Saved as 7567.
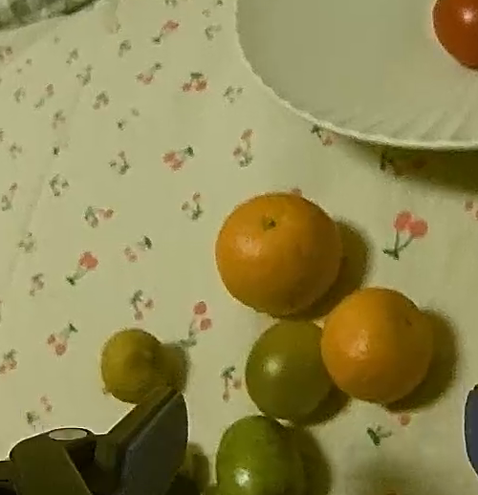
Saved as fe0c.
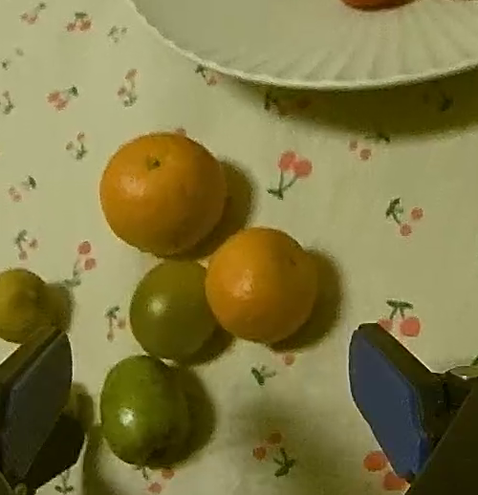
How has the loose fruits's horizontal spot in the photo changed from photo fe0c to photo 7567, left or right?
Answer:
right
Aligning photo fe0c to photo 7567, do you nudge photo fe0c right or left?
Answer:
right
